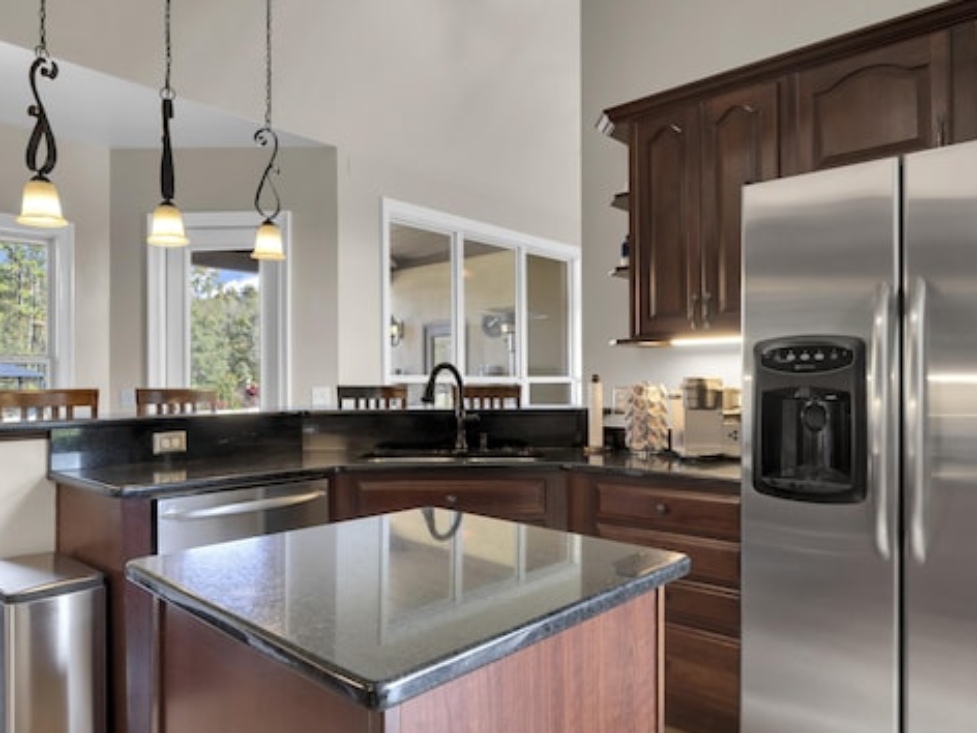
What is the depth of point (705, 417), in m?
2.604
